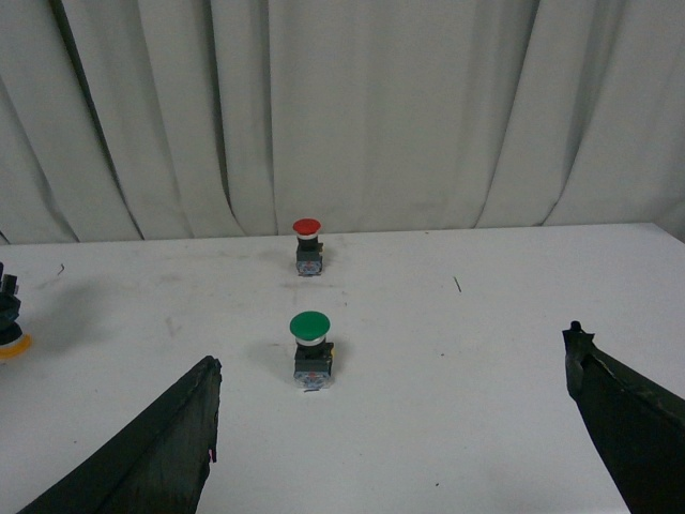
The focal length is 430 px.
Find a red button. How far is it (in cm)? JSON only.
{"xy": [307, 225], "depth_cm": 58.7}
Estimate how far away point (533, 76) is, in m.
0.578
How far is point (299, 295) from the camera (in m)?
0.579
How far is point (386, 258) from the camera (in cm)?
65.2
